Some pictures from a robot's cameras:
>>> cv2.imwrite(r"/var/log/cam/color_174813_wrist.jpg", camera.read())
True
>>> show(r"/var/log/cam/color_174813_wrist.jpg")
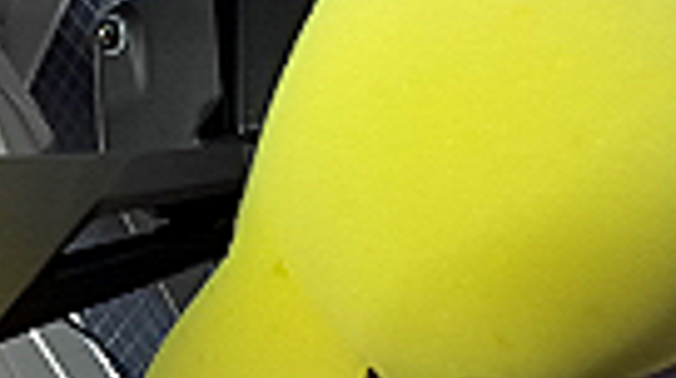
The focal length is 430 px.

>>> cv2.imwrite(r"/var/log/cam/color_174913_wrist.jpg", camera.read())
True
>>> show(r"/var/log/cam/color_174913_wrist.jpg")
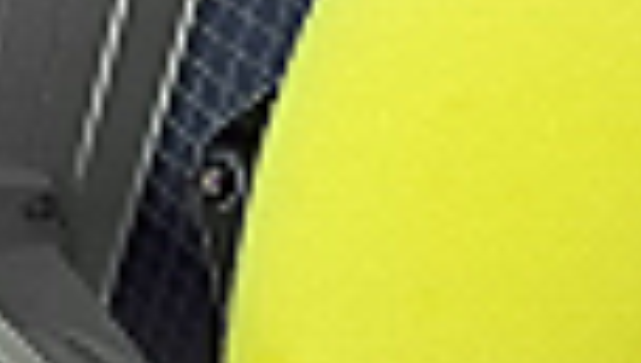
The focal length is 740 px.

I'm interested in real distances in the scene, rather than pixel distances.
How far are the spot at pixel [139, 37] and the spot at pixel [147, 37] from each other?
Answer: Approx. 12 millimetres
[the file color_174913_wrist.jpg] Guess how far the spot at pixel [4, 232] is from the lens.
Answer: Approx. 1052 millimetres
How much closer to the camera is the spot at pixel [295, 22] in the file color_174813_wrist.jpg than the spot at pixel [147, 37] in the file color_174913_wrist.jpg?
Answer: 613 millimetres
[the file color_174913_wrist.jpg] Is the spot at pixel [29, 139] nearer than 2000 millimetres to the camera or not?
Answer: Yes
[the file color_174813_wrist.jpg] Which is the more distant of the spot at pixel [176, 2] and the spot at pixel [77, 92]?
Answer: The spot at pixel [77, 92]
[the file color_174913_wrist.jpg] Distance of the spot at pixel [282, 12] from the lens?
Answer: Approx. 1009 millimetres
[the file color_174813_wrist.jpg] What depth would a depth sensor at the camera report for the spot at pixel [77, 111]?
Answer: Approx. 1008 millimetres
